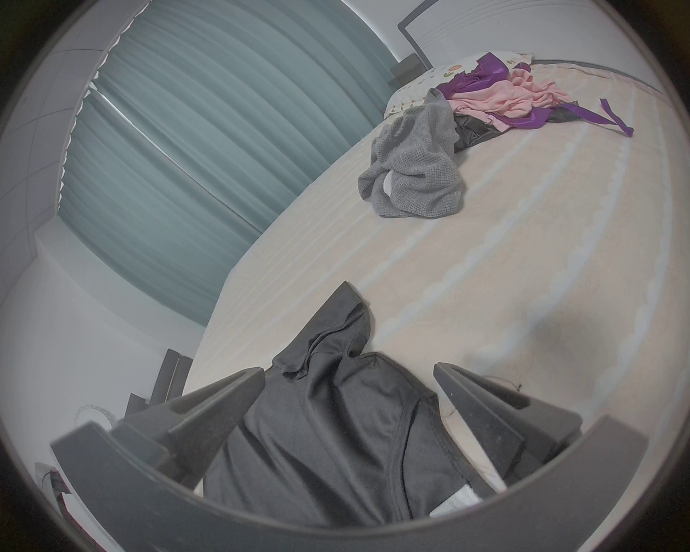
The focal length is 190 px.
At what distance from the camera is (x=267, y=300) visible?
0.428 meters

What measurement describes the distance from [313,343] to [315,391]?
0.066 m

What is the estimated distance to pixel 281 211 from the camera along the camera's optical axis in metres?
1.397

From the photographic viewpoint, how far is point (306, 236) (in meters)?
0.502

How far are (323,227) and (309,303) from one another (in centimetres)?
21.9

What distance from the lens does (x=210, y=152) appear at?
3.283ft

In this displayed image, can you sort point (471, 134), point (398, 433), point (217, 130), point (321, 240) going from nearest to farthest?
point (398, 433) → point (471, 134) → point (321, 240) → point (217, 130)

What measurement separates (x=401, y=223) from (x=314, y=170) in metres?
1.265

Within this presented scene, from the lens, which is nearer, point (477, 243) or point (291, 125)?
point (477, 243)

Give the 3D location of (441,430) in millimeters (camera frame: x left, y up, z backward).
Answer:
(-67, -108, -98)

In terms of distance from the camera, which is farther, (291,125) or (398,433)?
(291,125)

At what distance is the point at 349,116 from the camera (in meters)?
1.066

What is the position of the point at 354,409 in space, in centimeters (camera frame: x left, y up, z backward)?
(-0.9, -12.3, -14.9)

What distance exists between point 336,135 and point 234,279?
1.185m

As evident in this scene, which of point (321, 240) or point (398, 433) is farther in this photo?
point (321, 240)

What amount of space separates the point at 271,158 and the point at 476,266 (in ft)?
4.761

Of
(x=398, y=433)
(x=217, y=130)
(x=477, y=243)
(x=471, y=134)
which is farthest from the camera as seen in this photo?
(x=217, y=130)

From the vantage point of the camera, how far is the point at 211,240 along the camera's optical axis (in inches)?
55.16

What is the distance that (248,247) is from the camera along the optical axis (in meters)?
1.523

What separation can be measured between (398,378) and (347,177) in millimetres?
613

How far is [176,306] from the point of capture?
69.01 inches

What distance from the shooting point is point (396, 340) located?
0.544 ft

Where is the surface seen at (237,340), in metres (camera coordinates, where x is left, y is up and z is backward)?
(0.282, -0.168, -0.431)
